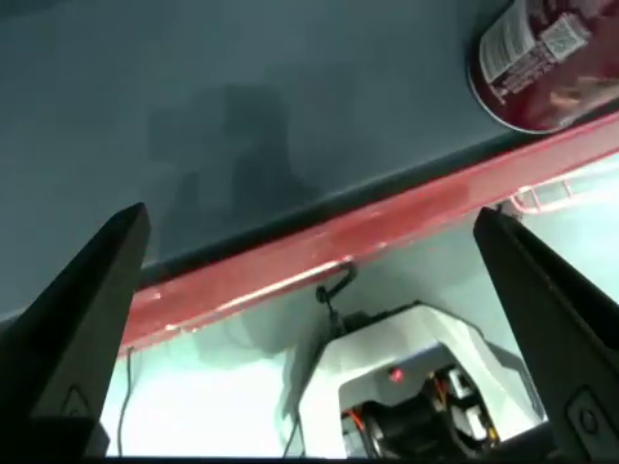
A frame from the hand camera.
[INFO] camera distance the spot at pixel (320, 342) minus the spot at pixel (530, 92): 908 millimeters
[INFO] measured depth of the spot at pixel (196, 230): 193 millimeters
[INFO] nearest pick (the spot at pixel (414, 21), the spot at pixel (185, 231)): the spot at pixel (185, 231)
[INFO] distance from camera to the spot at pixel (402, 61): 222 millimeters
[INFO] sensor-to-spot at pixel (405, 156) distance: 213 millimeters
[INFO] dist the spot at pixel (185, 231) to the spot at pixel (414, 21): 161 millimeters
